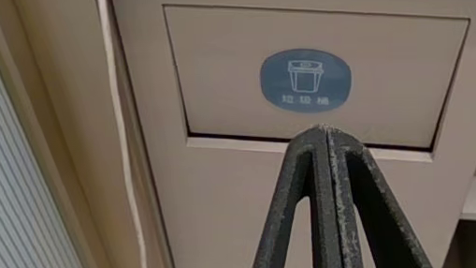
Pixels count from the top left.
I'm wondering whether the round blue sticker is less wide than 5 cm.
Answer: No.
